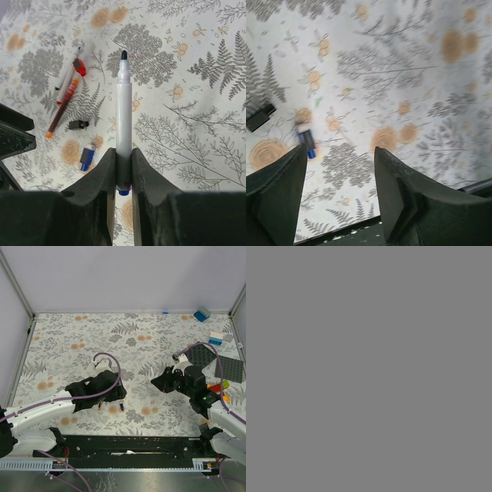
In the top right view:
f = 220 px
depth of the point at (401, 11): 27.9 cm
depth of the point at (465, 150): 39.2 cm
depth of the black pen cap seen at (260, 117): 20.1 cm
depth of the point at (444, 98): 34.4 cm
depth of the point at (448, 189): 8.3 cm
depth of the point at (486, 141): 41.9 cm
